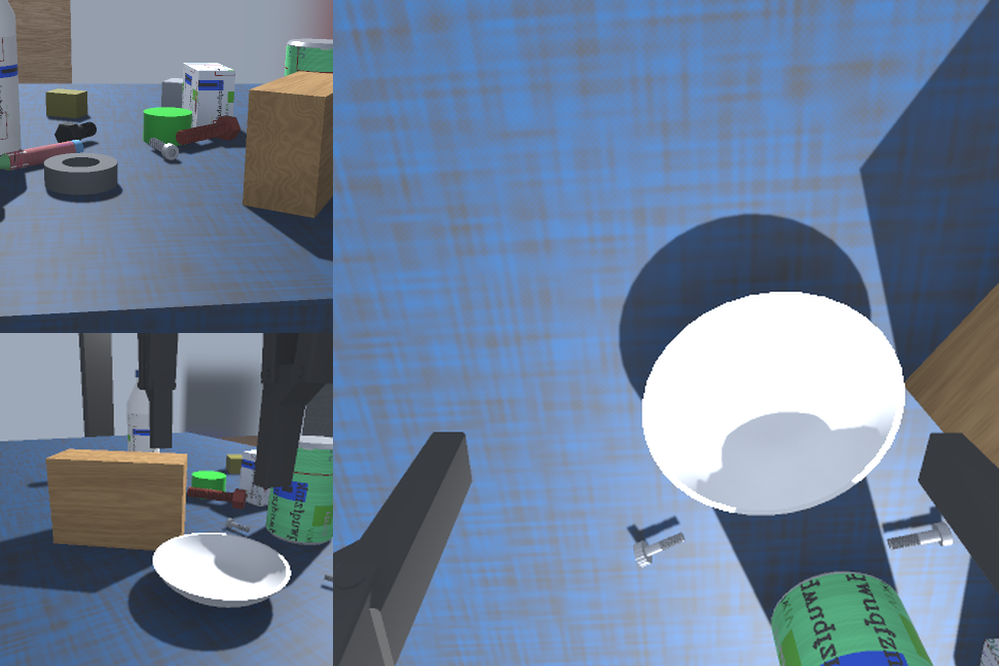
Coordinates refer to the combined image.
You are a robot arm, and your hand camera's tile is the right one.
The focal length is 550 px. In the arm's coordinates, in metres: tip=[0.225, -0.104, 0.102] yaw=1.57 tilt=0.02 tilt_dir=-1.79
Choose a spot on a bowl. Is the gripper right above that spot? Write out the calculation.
Bowl: pixel (773, 403)
Going straight down, the gripper lands at: (675, 288)
Gap right in the image ~ 0.047 m
Gap up in the image ~ -0.056 m
Image right, in the arm's axes = (cos(yaw), sin(yaw)) = (cos(1.57), sin(1.57)) = (0.001, 1.000)
Image up, in the arm's axes = (-sin(yaw), cos(yaw)) = (-1.000, 0.001)
Move = gap right * image right + gap up * image up = 0.047 * (0.001, 1.000) + (-0.056) * (-1.000, 0.001) = (0.056, 0.047) m
New position = tip + move = (0.225, -0.104) + (0.056, 0.047) = (0.281, -0.057) m
Distance to move = sqrt(0.056**2 + 0.047**2) = 0.073 m
Lined up (within 0.02 m)? 0.073 >= 0.02, so no
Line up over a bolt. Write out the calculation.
Bolt: pixel (655, 548)
Going straight down, the gripper lands at: (675, 288)
Gap right in the image ~ -0.006 m
Gap up in the image ~ -0.142 m
Image right, in the arm's axes = (cos(yaw), sin(yaw)) = (cos(1.57), sin(1.57)) = (0.001, 1.000)
Image up, in the arm's axes = (-sin(yaw), cos(yaw)) = (-1.000, 0.001)
Move = gap right * image right + gap up * image up = -0.006 * (0.001, 1.000) + (-0.142) * (-1.000, 0.001) = (0.142, -0.006) m
New position = tip + move = (0.225, -0.104) + (0.142, -0.006) = (0.367, -0.110) m
Distance to move = sqrt(0.142**2 + (-0.006)**2) = 0.142 m
Already lined up (within 0.02 m)? 0.142 >= 0.02, so no
